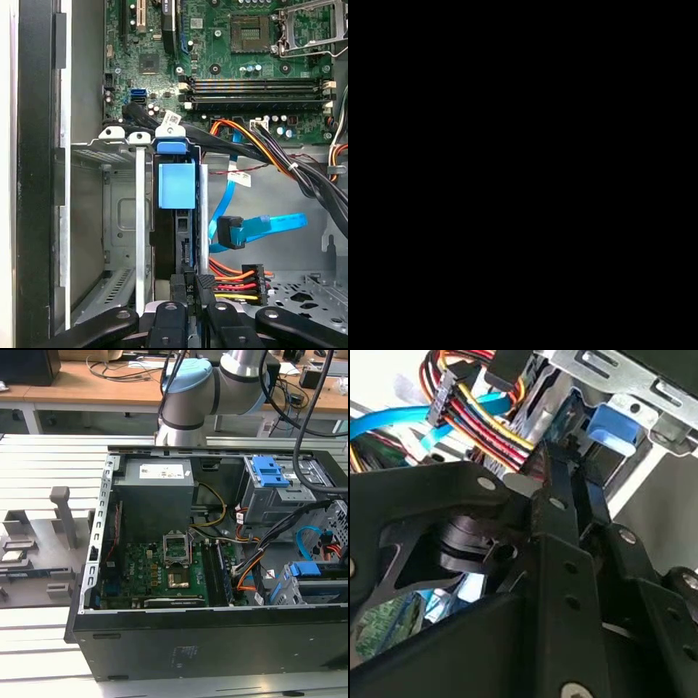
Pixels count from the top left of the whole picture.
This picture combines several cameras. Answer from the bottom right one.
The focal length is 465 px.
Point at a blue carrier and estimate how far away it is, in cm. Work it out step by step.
Position in the image: (609, 432)
Edge pixels: (589, 417), (636, 441)
Apparent span = sqrt((636 - 589)^2 + (441 - 417)^2) = 53 px
Actual span: about 1.8 cm
Depth = focal length * actual span / apparent span = 465 * 1.8 / 53 = 15.8 cm
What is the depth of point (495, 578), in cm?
11.4
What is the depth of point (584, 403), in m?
0.15
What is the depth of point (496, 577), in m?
0.11
